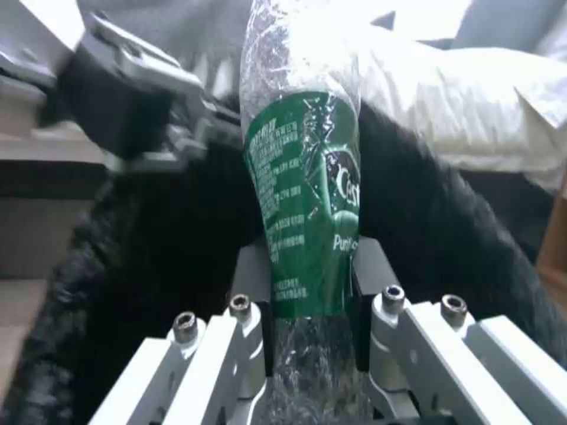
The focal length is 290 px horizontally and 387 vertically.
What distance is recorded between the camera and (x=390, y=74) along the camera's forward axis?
0.709m

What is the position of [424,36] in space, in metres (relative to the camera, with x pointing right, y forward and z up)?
(0.844, 1.720, 0.770)

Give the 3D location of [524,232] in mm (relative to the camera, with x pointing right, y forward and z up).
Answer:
(973, 1160, -72)

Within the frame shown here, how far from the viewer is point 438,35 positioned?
63.56 inches

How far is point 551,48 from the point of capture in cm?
112.5

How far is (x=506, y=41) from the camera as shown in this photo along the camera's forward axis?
1.126 m

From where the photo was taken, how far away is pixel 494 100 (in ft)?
2.779

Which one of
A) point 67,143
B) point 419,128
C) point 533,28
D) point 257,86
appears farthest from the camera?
point 533,28

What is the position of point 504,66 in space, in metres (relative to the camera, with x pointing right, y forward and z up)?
(0.715, 0.933, 0.344)

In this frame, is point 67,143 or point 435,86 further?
point 435,86

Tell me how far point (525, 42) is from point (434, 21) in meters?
0.760

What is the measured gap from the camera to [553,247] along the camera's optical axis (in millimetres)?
1061

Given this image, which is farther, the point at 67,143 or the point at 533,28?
the point at 533,28

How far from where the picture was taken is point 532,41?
1.118 metres

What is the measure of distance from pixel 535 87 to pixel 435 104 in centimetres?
36.8

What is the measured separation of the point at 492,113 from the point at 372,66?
0.431 meters

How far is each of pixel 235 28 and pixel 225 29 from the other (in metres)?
0.021

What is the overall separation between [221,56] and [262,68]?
0.488 metres

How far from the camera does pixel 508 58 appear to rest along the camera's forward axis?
0.948 metres

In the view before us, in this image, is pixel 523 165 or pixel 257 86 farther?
pixel 523 165

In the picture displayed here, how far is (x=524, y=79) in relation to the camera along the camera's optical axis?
2.908ft

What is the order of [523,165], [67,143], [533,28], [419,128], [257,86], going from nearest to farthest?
[257,86]
[67,143]
[419,128]
[523,165]
[533,28]
